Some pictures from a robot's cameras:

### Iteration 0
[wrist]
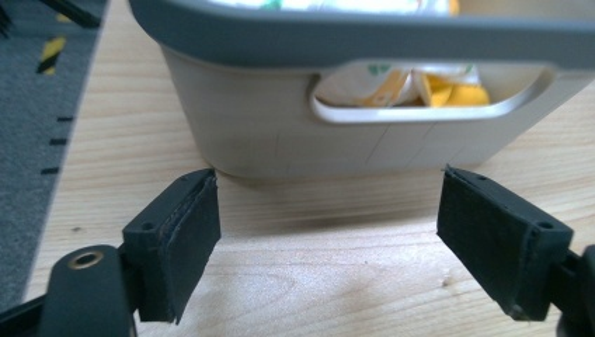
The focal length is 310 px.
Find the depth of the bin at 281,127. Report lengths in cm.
Roughly 11.6 cm.

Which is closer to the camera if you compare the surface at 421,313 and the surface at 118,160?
The surface at 421,313.

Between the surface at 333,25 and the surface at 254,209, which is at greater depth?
The surface at 254,209.

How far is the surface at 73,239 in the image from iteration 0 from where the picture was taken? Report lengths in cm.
Roughly 12.9 cm.

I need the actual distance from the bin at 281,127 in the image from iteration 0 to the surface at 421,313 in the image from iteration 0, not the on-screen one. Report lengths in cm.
Roughly 9.9 cm.


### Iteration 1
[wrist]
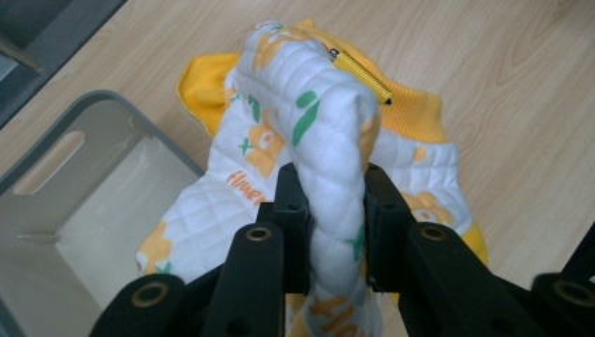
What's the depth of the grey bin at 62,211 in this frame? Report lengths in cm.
Roughly 33.5 cm.

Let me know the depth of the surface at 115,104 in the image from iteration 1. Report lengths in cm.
Roughly 29.5 cm.

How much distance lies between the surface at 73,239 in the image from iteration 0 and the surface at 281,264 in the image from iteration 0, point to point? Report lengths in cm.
Roughly 8.9 cm.

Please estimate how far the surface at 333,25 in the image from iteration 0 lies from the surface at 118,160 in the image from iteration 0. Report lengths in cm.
Roughly 12.7 cm.

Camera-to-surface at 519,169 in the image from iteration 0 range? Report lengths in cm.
Roughly 18.1 cm.

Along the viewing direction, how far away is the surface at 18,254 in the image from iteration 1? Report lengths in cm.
Roughly 29.7 cm.

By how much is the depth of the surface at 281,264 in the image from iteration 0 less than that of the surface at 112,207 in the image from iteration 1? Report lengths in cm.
20.9 cm.

